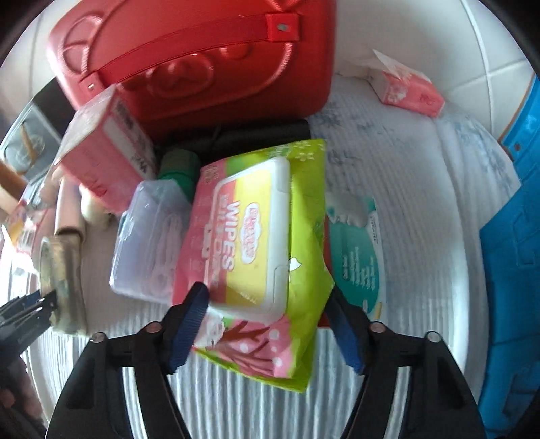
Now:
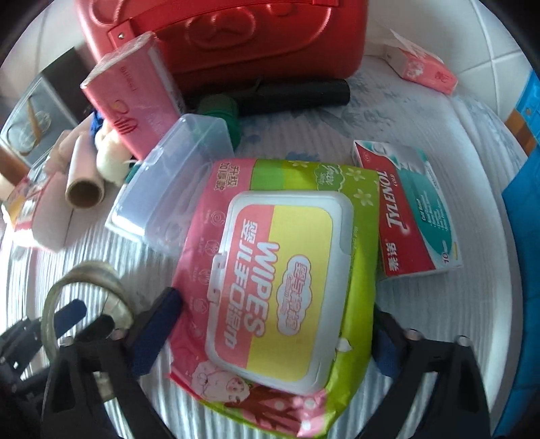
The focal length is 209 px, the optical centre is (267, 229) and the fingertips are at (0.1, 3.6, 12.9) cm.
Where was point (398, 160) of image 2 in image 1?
[336, 212]
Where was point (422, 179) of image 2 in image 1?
[358, 234]
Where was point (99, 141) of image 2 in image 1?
[81, 188]
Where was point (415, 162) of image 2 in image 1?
[358, 213]
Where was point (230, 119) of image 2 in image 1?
[184, 176]
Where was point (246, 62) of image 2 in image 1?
[207, 108]
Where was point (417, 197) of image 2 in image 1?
[344, 253]
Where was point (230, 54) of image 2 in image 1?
[191, 101]
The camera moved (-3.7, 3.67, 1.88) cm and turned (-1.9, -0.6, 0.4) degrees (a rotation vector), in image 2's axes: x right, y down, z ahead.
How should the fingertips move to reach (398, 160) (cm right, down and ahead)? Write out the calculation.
In image 1: (336, 212)
Lens distortion: too large to triangulate
Depth ≈ 13.0 cm
Right of the camera ≈ 10.1 cm
Down from the camera ≈ -5.3 cm
Offset = (right, down, depth) − fingertips = (10.1, -5.3, 13.0) − (0.1, 3.6, 12.9) = (10.0, -8.9, 0.1) cm
Is that point where the fingertips would close? no
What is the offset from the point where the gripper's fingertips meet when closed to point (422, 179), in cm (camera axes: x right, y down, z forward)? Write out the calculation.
In image 1: (358, 234)
Lens distortion: too large to triangulate
Depth ≈ 12.1 cm
Right of the camera ≈ 11.6 cm
Down from the camera ≈ -3.7 cm
Offset = (right, down, depth) − fingertips = (11.6, -3.7, 12.1) − (0.1, 3.6, 12.9) = (11.5, -7.3, -0.8) cm
Is that point where the fingertips would close? no
